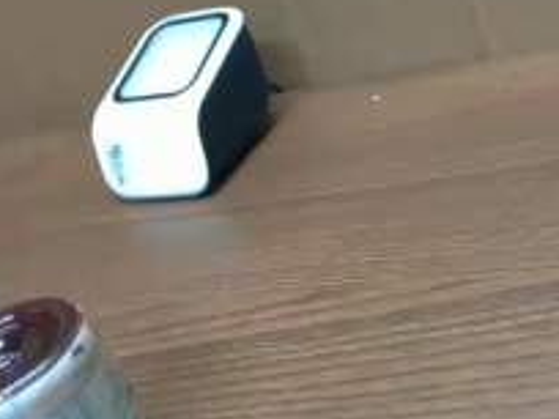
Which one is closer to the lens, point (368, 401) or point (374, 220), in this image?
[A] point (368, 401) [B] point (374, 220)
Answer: A
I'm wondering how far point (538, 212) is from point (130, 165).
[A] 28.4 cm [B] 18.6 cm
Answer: A
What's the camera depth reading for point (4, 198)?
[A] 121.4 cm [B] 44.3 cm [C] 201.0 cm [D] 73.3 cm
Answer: D
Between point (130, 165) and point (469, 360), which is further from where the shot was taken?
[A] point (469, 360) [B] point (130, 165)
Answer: B
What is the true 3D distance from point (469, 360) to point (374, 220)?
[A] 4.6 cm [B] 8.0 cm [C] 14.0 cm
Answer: C
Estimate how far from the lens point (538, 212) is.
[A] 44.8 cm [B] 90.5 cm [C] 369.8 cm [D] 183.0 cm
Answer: A
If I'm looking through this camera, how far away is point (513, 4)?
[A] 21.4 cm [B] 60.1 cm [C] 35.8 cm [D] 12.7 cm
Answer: B
